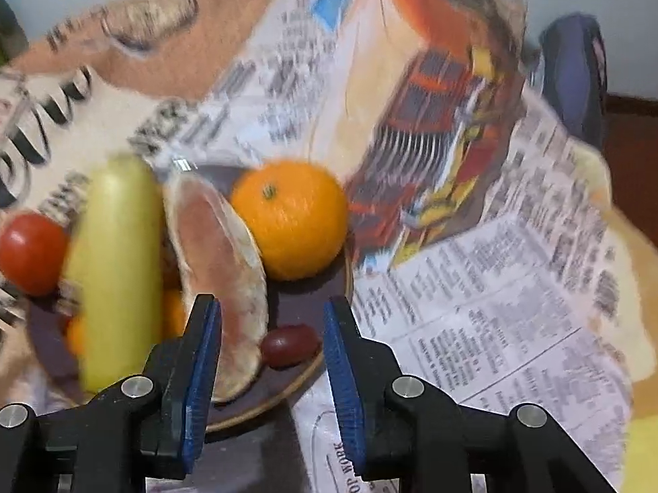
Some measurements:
The orange near <292, 204> is roughly 5 cm across.
The depth of the dark plate near <300, 301> is 22 cm.
The orange near <292, 204> sits 21 cm from the camera.
